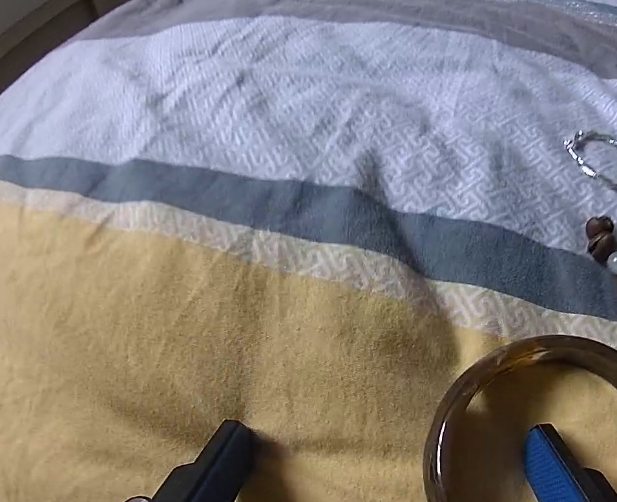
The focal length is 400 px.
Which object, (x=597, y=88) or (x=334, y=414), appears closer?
(x=334, y=414)

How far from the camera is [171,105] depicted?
0.21 metres

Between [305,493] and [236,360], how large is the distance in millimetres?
41

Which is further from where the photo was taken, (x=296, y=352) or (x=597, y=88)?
(x=597, y=88)

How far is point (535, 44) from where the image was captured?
22.4 centimetres

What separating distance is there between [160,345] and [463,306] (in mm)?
93

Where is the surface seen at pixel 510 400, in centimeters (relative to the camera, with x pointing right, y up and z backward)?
(5.3, -3.9, -9.1)

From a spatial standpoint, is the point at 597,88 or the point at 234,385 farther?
the point at 597,88

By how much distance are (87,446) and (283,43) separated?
24.7cm

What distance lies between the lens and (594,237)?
0.371ft

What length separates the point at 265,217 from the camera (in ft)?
0.46

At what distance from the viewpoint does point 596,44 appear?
22.8 centimetres

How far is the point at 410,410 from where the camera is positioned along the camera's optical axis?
92 mm

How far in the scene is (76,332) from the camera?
0.410 ft

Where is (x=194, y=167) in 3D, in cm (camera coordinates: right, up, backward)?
(-5.0, 3.6, -16.4)

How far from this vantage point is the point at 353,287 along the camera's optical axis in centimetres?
11.7

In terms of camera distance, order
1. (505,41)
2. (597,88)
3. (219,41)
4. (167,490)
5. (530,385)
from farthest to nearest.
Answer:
(219,41) → (505,41) → (597,88) → (530,385) → (167,490)

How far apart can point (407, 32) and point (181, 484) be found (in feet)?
0.91

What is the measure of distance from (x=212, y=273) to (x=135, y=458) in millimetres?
62

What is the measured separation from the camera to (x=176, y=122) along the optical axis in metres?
0.19

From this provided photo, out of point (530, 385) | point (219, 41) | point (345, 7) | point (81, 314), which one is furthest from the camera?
point (345, 7)

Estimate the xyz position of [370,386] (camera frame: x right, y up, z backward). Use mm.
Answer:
(16, -35, -98)

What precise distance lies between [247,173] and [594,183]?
0.464ft
